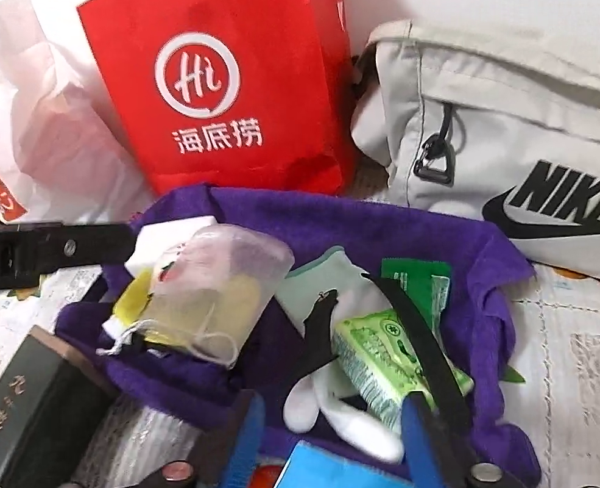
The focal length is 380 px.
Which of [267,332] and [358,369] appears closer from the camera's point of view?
[358,369]

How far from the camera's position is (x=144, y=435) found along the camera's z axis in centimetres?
22.9

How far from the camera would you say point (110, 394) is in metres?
0.249

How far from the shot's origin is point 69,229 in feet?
0.423

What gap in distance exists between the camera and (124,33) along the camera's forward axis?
28.7 centimetres

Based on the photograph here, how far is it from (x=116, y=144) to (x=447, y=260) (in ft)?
1.250

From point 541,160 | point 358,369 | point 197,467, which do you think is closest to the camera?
point 197,467

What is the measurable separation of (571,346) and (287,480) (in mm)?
222

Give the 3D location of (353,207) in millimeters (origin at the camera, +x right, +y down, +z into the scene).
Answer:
(46, -32, 321)

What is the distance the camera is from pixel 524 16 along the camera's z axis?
0.291 m

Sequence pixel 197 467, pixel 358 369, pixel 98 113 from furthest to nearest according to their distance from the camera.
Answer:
pixel 98 113
pixel 358 369
pixel 197 467

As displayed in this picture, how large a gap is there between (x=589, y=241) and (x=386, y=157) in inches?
7.62

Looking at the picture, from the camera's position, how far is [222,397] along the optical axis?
0.236m

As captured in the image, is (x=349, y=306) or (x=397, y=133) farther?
(x=397, y=133)

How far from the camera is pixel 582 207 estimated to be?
0.734 feet

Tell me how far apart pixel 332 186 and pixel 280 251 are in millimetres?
111

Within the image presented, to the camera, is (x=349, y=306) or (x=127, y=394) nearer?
(x=349, y=306)

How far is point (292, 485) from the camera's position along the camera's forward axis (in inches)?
5.54

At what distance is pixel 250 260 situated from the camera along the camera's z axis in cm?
27.9

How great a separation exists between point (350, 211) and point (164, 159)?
212 millimetres

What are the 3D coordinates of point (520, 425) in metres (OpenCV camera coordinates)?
(0.137, 0.109, 0.184)

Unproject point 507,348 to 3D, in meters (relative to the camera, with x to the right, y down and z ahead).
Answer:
(0.131, 0.063, 0.204)

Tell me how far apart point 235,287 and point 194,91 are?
7.48 inches
